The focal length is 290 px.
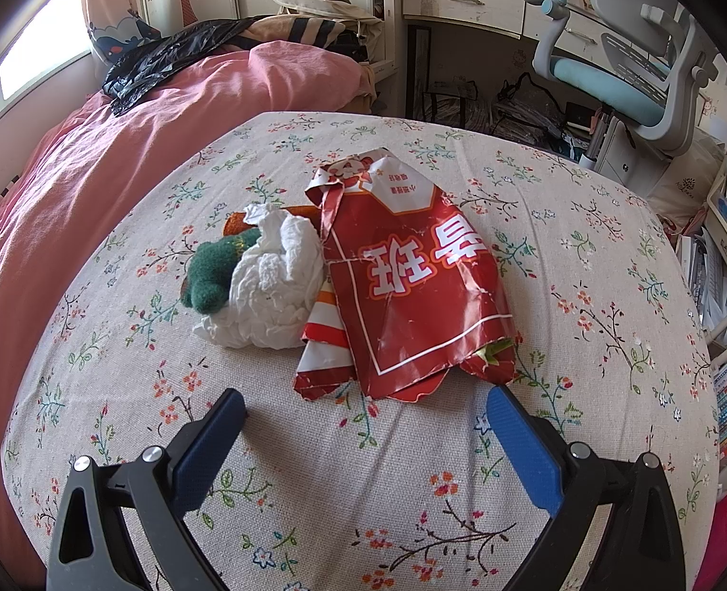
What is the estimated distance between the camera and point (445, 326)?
11.3 cm

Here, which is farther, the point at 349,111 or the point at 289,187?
the point at 349,111

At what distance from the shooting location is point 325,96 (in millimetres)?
413

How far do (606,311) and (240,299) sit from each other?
0.19 m

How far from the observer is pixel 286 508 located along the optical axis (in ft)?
0.28

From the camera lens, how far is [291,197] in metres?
0.19

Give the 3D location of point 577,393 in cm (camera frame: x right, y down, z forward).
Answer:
(9.9, 4.3, 10.3)

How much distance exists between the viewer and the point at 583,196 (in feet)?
0.64

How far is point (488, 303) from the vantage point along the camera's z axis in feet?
0.36

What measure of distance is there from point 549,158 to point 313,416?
30.7cm

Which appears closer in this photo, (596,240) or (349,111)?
(596,240)

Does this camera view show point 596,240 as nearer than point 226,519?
No

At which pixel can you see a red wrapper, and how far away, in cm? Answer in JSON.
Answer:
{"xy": [414, 286], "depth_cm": 12.7}

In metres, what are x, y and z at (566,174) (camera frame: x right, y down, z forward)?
(0.196, -0.121, 0.217)

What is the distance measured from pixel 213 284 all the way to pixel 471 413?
117 mm

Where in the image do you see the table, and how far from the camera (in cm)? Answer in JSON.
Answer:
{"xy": [605, 276], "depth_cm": 14.4}

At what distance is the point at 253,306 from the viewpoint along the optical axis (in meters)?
0.11

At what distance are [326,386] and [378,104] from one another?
1.04 m

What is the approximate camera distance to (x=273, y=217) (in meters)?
0.12
